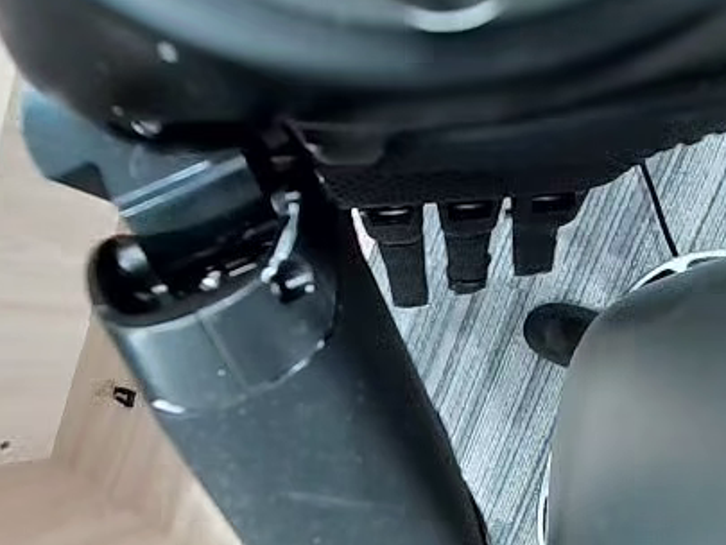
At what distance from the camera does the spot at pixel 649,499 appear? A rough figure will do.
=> 0.08 m.
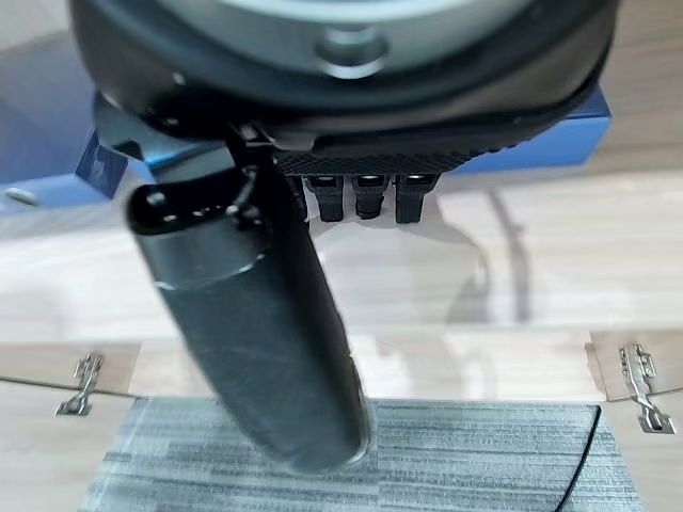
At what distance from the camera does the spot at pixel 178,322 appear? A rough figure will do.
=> 0.06 m.
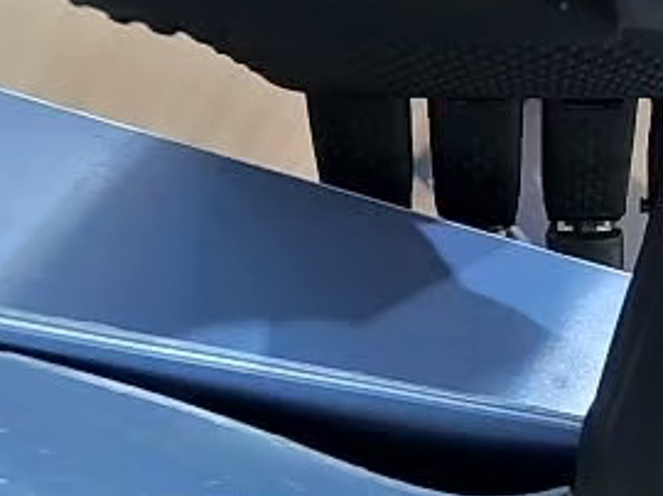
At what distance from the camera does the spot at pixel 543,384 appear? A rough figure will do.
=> 0.09 m.
